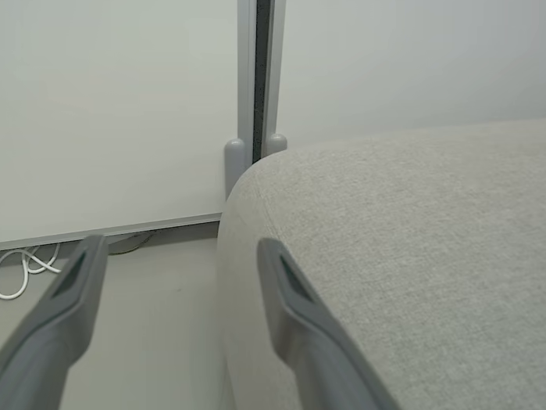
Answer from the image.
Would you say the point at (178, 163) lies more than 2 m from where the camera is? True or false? false
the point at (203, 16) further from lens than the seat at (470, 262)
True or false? true
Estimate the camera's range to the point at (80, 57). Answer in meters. Around 0.565 m.
